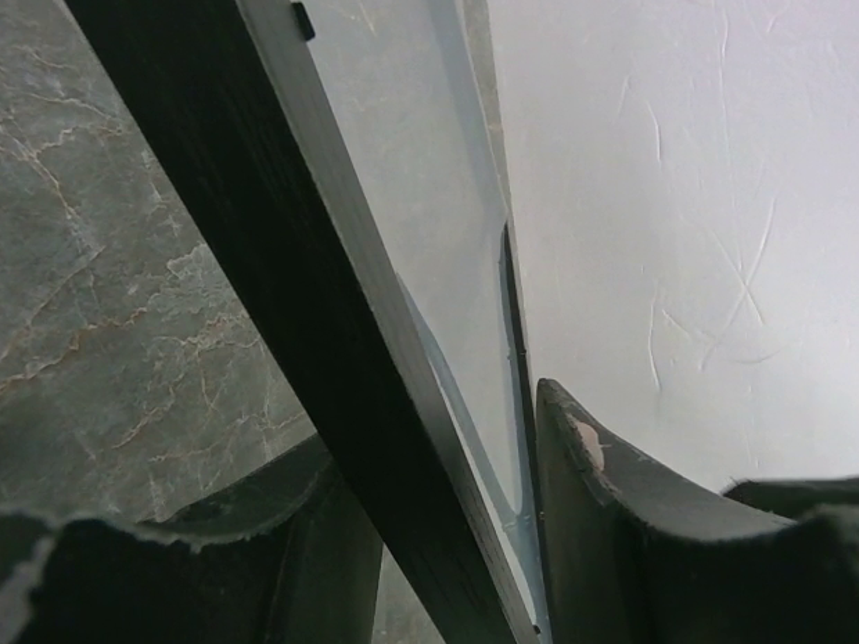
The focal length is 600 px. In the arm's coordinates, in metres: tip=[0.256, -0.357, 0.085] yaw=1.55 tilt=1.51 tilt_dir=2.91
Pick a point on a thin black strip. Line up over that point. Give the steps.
Thin black strip: at (211, 69)
Where the gripper would land: (204, 423)
Error right in the image: about -0.100 m
Error up in the image: about 0.001 m
Image right, in the arm's axes = (cos(yaw), sin(yaw)) = (cos(1.55), sin(1.55)) = (0.021, 1.000)
Image up, in the arm's axes = (-sin(yaw), cos(yaw)) = (-1.000, 0.021)
Move = error right * image right + error up * image up = -0.100 * (0.021, 1.000) + 0.001 * (-1.000, 0.021) = (-0.003, -0.100) m
New position = tip + move = (0.256, -0.357) + (-0.003, -0.100) = (0.253, -0.457) m
Distance to move = sqrt((-0.003)^2 + (-0.100)^2) = 0.100 m
Lined up before moving (within 0.02 m)? 0.100 >= 0.02, so no
